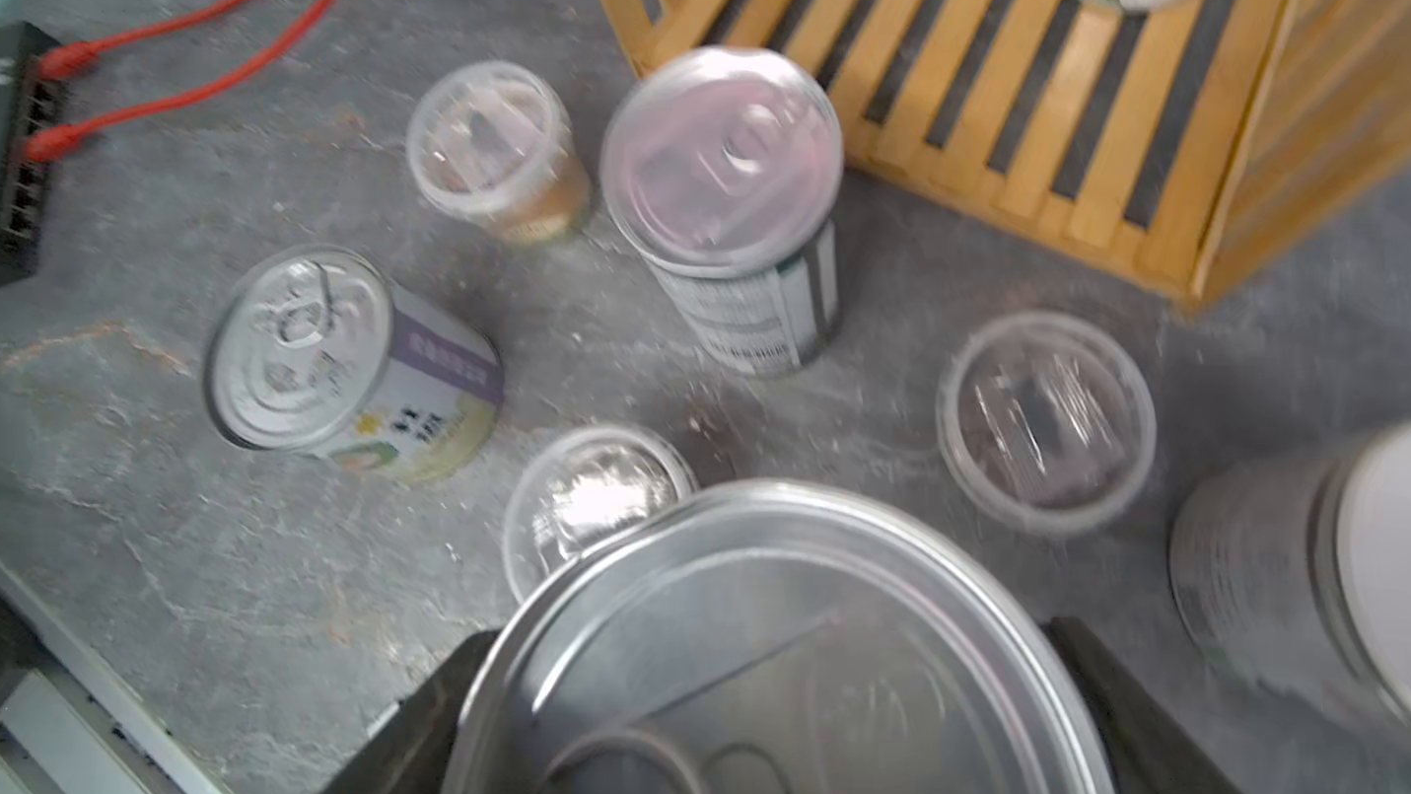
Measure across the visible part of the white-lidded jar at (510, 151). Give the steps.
True size ≈ 6.7 cm
Edge pixels: (417, 183), (570, 132)
Size in pixels = √((570 − 417)² + (183 − 132)²) = 161 px
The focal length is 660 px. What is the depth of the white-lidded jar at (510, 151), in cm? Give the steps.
Distance = focal length × true size ÷ size in pixels = 660 × 6.7 ÷ 161 = 27.5 cm
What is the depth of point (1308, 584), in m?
0.18
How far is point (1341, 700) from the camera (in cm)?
18.3
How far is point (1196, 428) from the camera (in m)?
0.28
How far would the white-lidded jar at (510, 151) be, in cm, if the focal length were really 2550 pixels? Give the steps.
Distance = focal length × true size ÷ size in pixels = 2550 × 6.7 ÷ 161 = 106.1 cm
